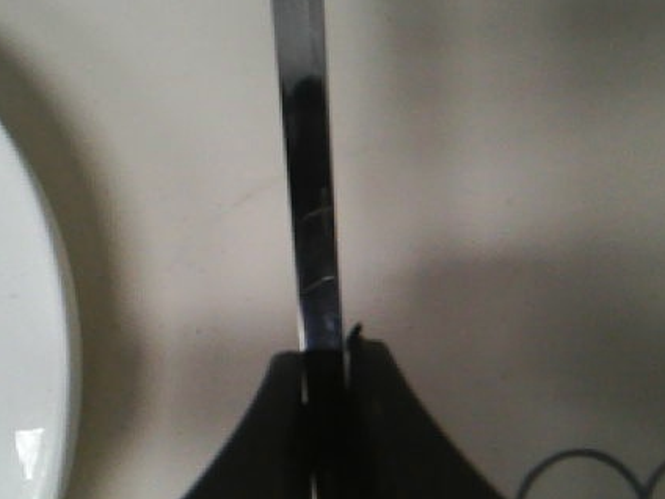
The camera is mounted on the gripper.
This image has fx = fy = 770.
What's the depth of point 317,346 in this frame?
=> 11.0 cm
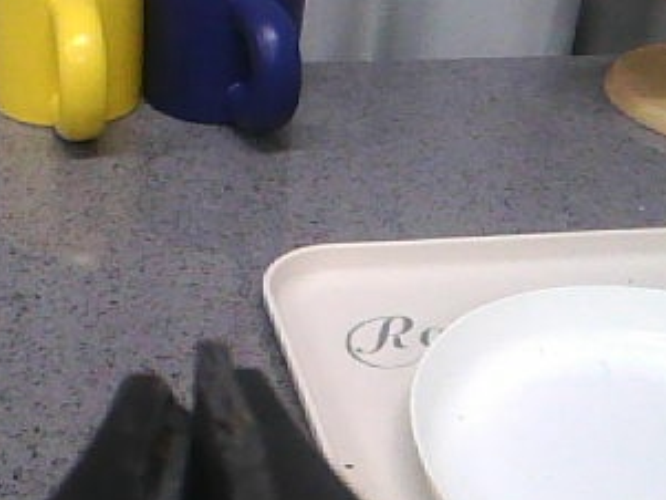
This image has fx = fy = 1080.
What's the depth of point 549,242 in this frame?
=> 48.8 cm
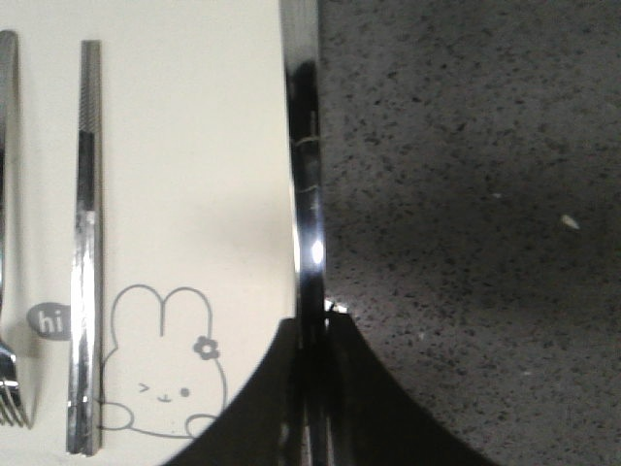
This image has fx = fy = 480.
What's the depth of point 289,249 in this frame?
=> 21.0 cm
